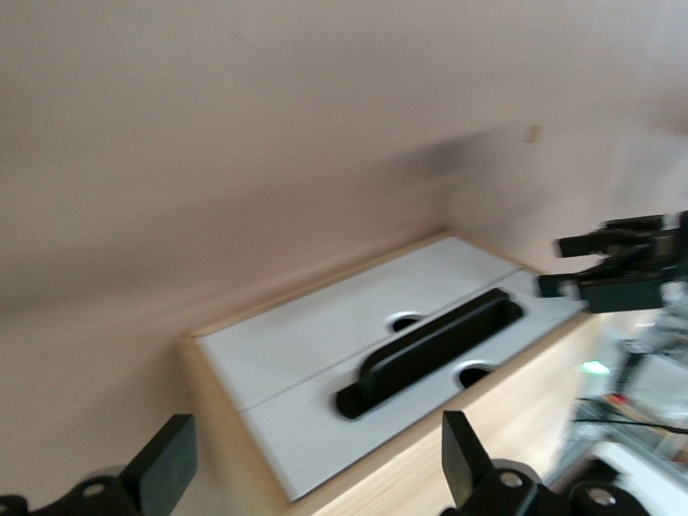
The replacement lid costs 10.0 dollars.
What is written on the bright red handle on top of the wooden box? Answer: The handle is black, not red, and no writing can be seen on it.
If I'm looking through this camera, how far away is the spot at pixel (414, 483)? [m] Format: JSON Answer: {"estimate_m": 0.291}
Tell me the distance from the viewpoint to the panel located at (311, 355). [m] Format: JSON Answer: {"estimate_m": 0.346}
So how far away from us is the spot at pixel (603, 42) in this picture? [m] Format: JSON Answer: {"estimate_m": 0.571}
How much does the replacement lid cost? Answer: The replacement lid costs 10.0 dollars.
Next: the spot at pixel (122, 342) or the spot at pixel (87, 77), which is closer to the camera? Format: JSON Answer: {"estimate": "spot at pixel (87, 77)"}
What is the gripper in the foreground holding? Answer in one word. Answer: Nothing
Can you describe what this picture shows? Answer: A light wooden box with a white top, a black handle and two round holes stands against a plain wall, with black gripper fingers at the bottom edge and another black mechanical device at the right.
